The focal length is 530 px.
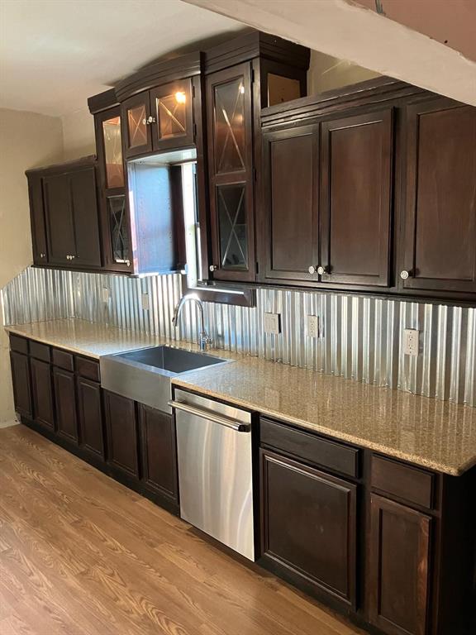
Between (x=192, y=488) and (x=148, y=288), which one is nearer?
(x=192, y=488)

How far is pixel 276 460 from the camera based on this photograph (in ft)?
7.88

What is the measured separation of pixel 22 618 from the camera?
2393 mm

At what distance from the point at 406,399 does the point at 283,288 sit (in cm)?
77

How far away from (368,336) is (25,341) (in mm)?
3024

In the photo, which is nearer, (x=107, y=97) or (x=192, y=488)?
(x=192, y=488)

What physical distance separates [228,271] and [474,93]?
1749 mm

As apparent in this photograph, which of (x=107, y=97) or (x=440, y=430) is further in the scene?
(x=107, y=97)

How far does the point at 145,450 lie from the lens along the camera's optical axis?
10.7 ft

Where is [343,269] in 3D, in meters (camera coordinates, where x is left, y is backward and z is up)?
(-0.46, -2.31, 0.21)

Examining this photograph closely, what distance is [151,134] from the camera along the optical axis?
10.2 feet

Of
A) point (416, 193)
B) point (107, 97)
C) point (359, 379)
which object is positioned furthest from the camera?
point (107, 97)

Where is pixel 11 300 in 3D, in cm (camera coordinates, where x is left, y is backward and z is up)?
(200, -471, 15)

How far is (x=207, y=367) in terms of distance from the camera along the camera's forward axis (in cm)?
307

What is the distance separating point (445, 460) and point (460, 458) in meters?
0.06

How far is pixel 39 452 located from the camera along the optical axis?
4.18 meters

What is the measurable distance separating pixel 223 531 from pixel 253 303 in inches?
49.8

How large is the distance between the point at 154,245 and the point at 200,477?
1577mm

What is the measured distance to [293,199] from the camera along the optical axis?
97.0 inches

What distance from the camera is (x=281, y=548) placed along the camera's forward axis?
2.47 meters

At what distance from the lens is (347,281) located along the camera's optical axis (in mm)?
2301

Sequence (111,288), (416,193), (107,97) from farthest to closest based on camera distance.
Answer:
(111,288)
(107,97)
(416,193)

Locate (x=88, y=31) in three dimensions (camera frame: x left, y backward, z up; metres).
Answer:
(0.77, -2.75, 1.48)
